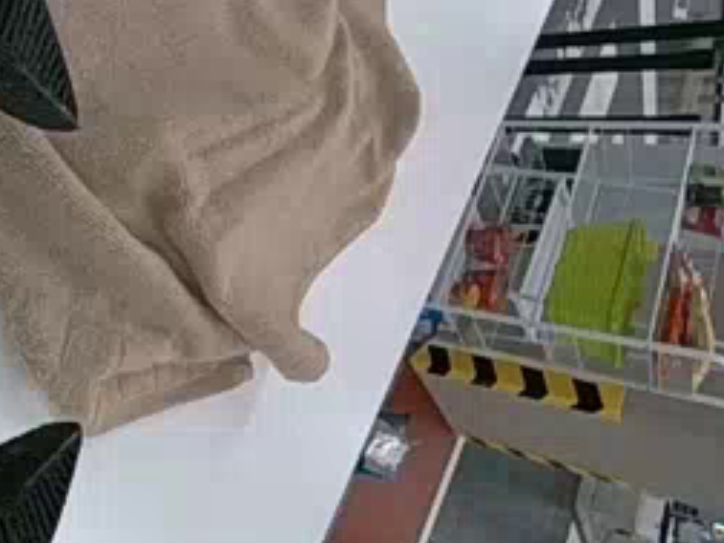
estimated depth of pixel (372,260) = 23.0 inches.
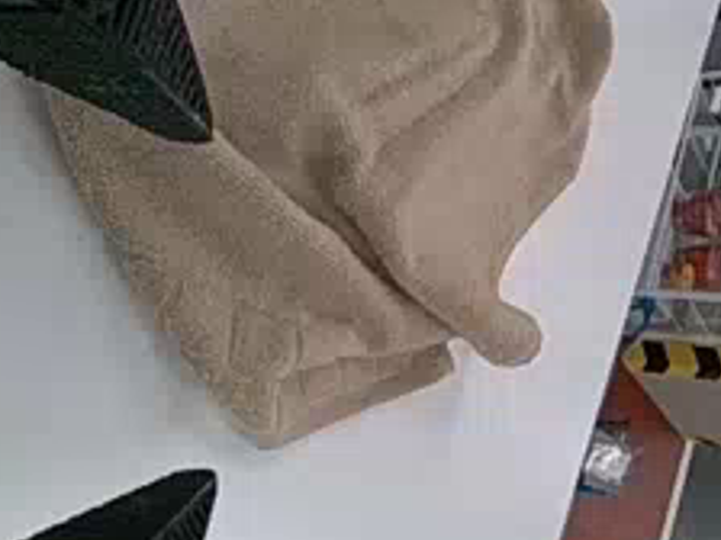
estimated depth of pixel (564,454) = 21.2 inches.
